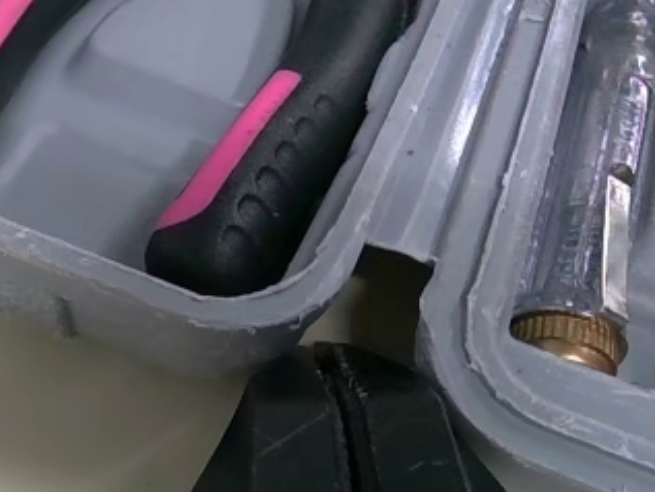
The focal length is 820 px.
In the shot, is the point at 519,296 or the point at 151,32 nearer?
the point at 519,296

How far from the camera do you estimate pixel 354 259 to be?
0.088 meters

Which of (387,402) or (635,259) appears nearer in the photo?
(387,402)

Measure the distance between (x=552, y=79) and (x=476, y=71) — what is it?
0.011 m

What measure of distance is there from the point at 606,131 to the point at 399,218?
0.038 meters

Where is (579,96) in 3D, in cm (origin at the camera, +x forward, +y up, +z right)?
(11.6, 2.0, 3.4)

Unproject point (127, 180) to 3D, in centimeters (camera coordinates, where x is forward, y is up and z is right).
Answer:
(10.4, 0.8, -2.6)

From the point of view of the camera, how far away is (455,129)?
0.099 metres

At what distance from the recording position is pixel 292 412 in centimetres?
7.6

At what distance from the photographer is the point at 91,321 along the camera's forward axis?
8.7 centimetres

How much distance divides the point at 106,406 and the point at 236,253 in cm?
2.5

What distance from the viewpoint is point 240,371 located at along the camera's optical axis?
9.0cm

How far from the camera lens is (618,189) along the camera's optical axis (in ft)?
0.347

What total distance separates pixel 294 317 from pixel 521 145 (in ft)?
0.124

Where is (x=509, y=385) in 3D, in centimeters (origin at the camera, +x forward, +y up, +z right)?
(7.9, -1.3, 1.7)

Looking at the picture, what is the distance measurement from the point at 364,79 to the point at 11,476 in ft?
0.211

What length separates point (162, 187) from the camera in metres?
0.104

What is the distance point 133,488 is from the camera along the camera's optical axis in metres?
0.089

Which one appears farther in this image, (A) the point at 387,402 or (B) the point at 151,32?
(B) the point at 151,32

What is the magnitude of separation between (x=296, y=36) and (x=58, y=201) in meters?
0.039

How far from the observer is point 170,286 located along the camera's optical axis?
0.262 ft
